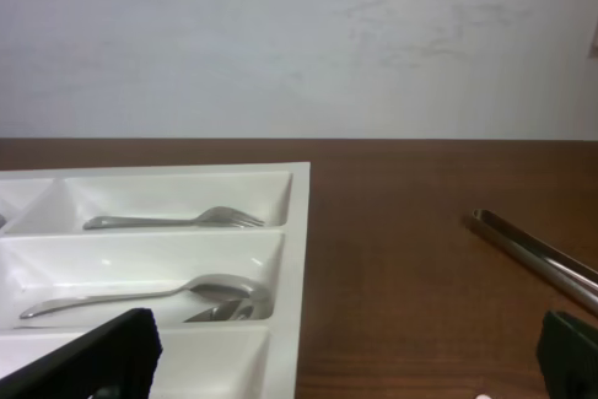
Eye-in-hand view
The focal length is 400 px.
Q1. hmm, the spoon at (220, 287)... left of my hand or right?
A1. left

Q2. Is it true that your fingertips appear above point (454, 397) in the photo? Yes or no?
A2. Yes

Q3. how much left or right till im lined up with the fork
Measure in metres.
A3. left: 0.133

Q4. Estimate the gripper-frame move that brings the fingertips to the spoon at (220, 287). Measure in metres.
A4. left: 0.104; down: 0.145; forward: 0.191

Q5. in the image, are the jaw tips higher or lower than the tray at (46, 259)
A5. Lower

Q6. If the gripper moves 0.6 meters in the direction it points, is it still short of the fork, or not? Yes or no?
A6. No

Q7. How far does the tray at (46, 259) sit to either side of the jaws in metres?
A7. left: 0.254

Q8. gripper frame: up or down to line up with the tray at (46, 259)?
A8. down

